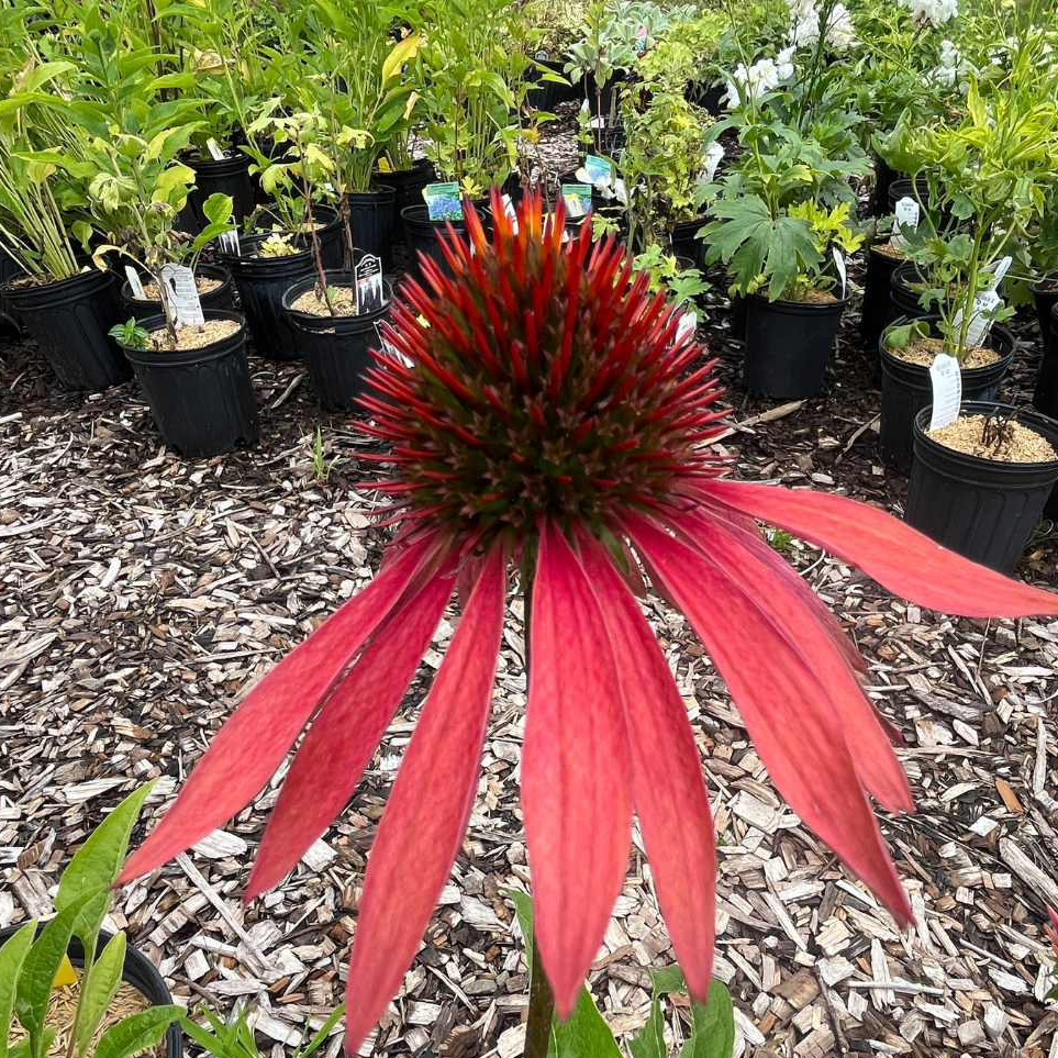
Width across the plastic plant tag @ (945, 391), please. I need it in mm. Roughly is fine. Just the number.
28

Which of the green leaf @ (99, 866) and the plastic plant tag @ (945, 391) is the camera farther from?
plastic plant tag

